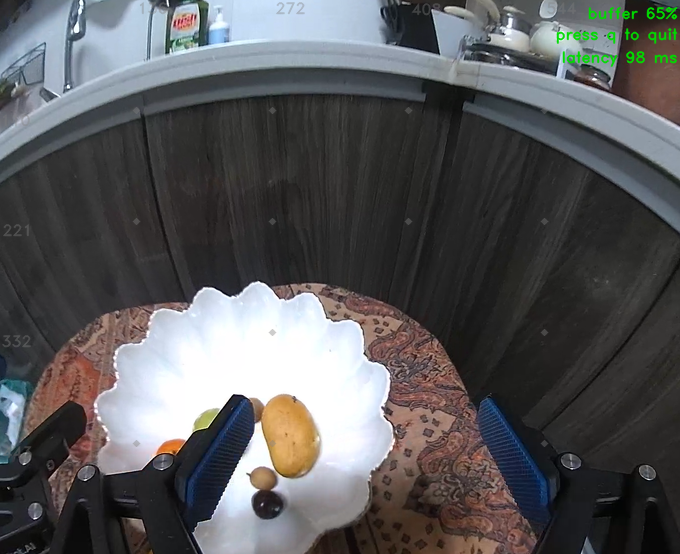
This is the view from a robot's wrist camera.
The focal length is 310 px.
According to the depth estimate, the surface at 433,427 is eleven inches from the camera.
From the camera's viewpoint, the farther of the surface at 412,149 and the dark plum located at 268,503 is the surface at 412,149.
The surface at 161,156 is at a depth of fourteen inches.
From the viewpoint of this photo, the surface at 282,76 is thirteen inches away.
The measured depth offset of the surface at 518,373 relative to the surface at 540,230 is two inches.
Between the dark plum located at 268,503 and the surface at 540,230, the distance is fifteen inches.
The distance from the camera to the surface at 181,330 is twelve inches.
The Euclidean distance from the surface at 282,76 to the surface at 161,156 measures eight inches.
